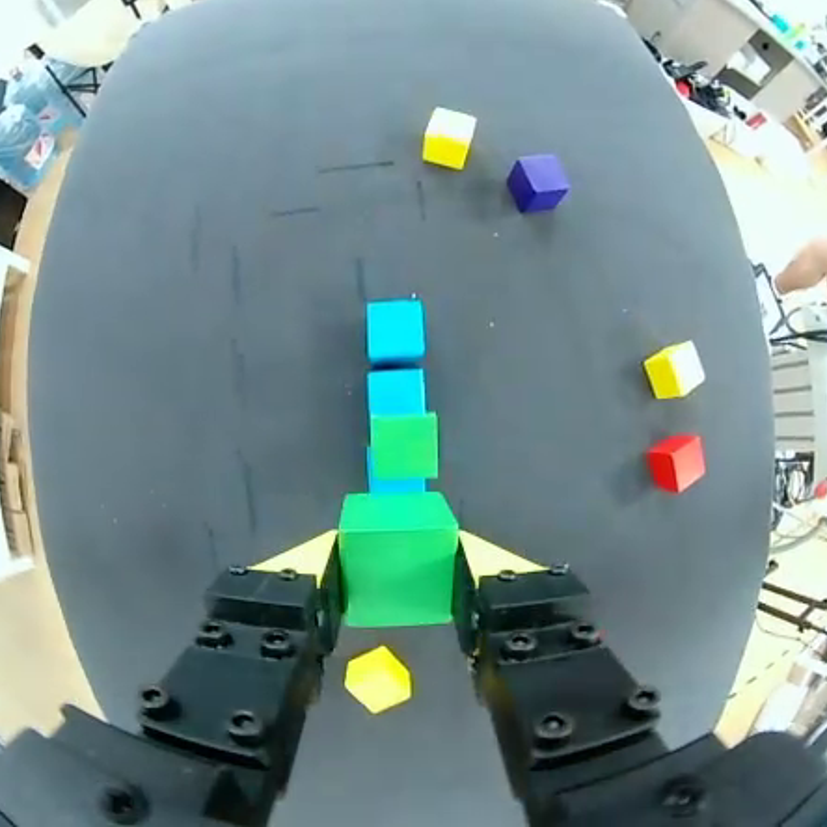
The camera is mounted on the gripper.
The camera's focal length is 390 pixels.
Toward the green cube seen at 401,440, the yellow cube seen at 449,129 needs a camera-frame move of 3.4 centimetres left, 19.8 centimetres down and 4.5 centimetres back.
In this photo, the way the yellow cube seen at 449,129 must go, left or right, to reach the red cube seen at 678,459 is right.
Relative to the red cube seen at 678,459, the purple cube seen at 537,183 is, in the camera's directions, 9.6 centimetres left, 18.2 centimetres up and 1.1 centimetres forward.
